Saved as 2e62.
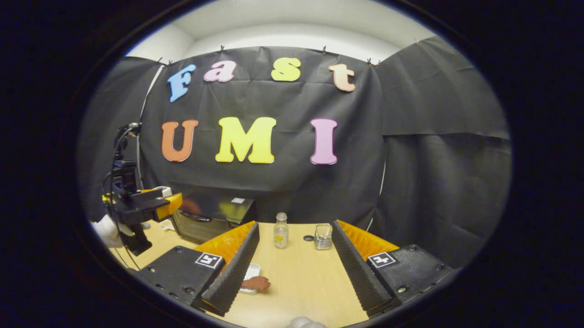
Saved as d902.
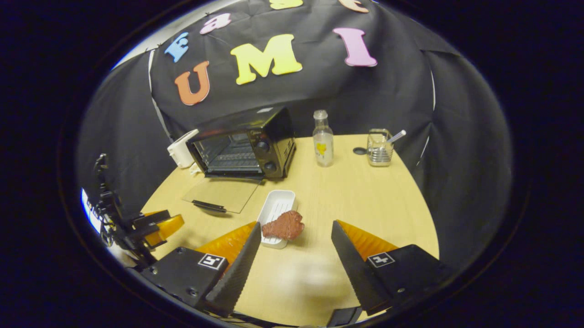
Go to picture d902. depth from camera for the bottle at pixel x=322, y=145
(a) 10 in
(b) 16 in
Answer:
b
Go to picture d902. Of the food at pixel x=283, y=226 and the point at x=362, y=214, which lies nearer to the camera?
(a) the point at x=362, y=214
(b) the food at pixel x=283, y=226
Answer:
b
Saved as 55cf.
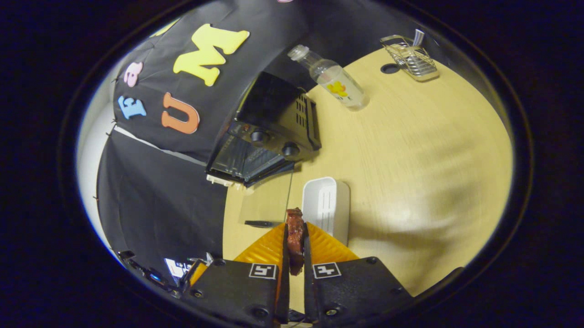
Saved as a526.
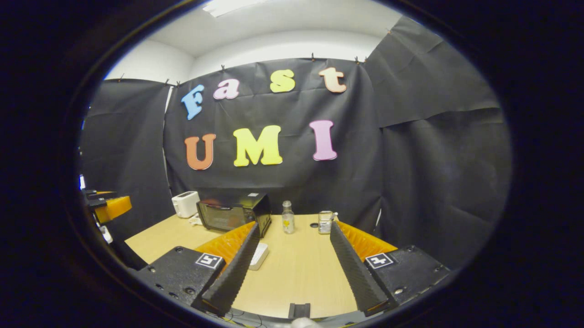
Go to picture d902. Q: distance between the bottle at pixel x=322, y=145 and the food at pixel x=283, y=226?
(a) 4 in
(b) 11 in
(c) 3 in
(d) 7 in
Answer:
b
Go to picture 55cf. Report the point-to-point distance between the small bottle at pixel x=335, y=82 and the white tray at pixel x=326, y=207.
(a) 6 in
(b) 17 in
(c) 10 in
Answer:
c
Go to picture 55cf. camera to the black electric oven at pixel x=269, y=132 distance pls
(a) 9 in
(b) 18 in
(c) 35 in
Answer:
a
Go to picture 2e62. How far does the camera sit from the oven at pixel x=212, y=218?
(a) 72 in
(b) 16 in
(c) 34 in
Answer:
b
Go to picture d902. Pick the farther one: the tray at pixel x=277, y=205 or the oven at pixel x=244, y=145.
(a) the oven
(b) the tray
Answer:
a
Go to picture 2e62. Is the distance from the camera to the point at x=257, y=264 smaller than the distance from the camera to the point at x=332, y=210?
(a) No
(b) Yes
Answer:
b
